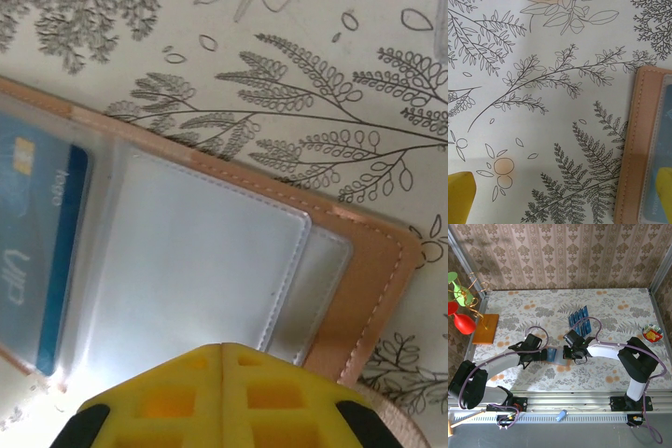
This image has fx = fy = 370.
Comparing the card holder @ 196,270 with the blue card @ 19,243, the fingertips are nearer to the card holder.
